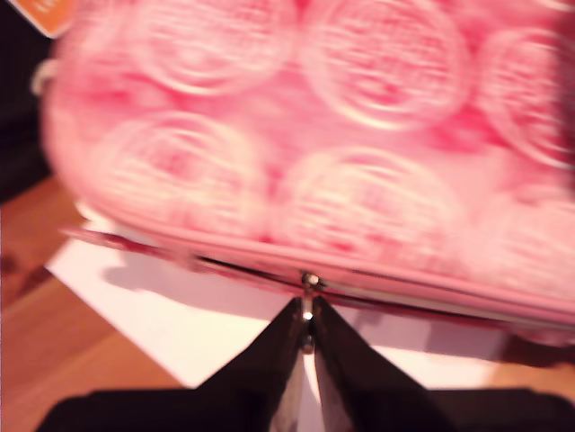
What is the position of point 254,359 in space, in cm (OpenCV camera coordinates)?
(-0.9, 3.1, 9.1)

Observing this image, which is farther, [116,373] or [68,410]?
[116,373]

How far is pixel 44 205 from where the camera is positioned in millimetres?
246

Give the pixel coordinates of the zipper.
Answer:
[432, 301]

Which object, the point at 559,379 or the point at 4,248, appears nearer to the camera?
the point at 559,379

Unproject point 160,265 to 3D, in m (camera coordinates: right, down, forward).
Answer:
(-0.072, 0.024, 0.221)

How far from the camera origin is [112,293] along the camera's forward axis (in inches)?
8.60

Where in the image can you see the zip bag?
(359, 135)

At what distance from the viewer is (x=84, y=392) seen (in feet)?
0.662

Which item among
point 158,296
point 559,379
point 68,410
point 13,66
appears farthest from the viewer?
point 13,66

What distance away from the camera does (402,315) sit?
191mm

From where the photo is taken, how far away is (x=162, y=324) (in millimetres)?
209

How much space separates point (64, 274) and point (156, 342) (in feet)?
0.227

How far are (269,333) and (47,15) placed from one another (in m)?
0.280

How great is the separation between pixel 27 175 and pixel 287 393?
0.219 meters

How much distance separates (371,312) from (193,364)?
0.090 meters

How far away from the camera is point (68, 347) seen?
0.211m

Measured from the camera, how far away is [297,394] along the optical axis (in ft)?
0.360

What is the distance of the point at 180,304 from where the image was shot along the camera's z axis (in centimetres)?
21.1
